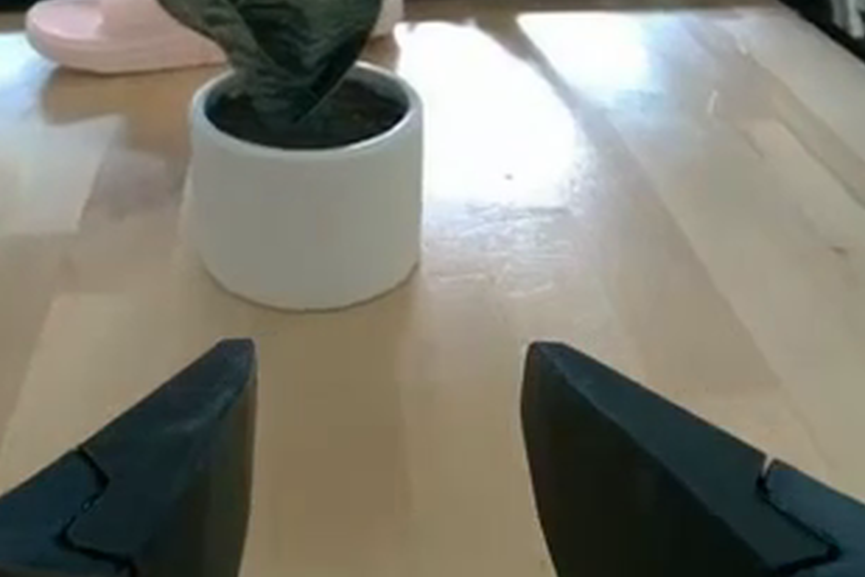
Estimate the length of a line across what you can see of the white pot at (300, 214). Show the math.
Real span ≈ 9.8 cm
Edges: (188, 187), (421, 187)
Span in pixels = 421 − 188 = 233 px
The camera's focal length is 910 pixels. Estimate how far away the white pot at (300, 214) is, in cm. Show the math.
Distance from the camera = focal length × real span / span in pixels = 910 × 9.8 / 233 = 38.3 cm
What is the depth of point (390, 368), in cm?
35.1
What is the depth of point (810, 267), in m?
0.401
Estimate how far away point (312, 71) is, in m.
0.350
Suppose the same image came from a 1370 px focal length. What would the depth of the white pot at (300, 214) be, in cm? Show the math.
Distance from the camera = focal length × real span / span in pixels = 1370 × 9.8 / 233 = 57.6 cm
